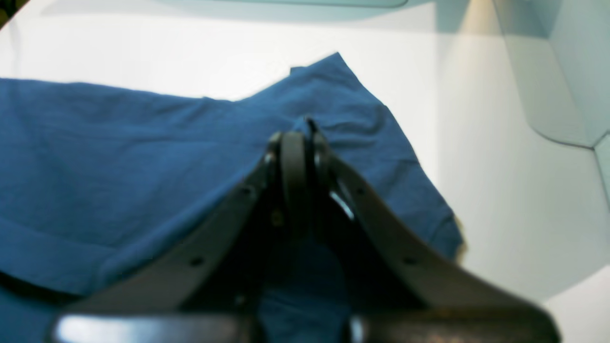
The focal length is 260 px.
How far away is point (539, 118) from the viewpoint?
0.282 metres

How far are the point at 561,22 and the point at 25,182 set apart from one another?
2.122 ft

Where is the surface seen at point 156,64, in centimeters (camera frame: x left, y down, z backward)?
(20.9, -15.1, -36.4)

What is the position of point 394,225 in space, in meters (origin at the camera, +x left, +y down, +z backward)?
(-0.023, 0.014, -0.068)

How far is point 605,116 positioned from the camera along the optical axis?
0.246 metres

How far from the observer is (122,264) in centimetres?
21.1

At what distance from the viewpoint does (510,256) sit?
207mm

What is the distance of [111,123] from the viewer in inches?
11.82

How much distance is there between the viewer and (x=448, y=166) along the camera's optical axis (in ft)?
0.835

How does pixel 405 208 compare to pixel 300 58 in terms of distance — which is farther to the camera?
pixel 300 58

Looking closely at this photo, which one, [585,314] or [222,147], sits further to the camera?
[222,147]

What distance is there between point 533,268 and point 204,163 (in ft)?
0.983

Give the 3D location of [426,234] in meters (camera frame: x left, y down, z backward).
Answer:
(-0.100, 0.052, -0.216)

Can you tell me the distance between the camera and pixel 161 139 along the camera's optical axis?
0.936 feet

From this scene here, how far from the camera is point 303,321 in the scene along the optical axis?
187 millimetres

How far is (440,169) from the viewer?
25.3 cm

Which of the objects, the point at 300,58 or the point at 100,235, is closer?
the point at 100,235

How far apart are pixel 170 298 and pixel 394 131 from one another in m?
0.271

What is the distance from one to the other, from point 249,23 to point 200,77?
5.74 inches

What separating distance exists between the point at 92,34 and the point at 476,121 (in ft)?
1.875
